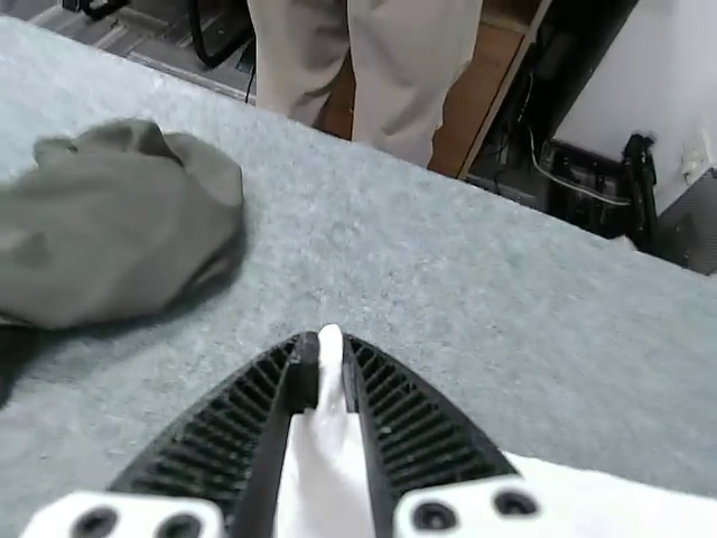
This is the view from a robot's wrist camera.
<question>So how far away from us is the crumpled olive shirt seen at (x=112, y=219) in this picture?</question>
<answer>~31.7 centimetres</answer>
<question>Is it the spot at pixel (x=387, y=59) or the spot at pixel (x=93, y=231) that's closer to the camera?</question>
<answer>the spot at pixel (x=93, y=231)</answer>
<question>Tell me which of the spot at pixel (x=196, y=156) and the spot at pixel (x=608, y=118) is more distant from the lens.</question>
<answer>the spot at pixel (x=608, y=118)</answer>
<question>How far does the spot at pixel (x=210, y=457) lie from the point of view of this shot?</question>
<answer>~8.8 centimetres</answer>
